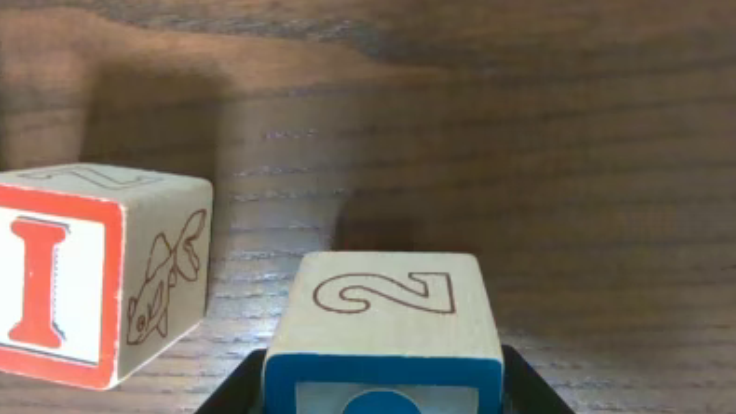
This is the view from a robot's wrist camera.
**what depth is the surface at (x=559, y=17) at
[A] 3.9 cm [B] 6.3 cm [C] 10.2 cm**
C

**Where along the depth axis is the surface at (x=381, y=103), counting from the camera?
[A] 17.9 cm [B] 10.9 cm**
B

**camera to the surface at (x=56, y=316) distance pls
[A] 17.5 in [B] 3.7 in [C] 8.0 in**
B

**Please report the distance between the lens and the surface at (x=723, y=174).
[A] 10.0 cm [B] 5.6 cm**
A

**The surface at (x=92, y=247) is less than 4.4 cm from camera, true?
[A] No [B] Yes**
A

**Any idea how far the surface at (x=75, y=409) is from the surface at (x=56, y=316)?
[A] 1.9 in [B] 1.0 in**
A

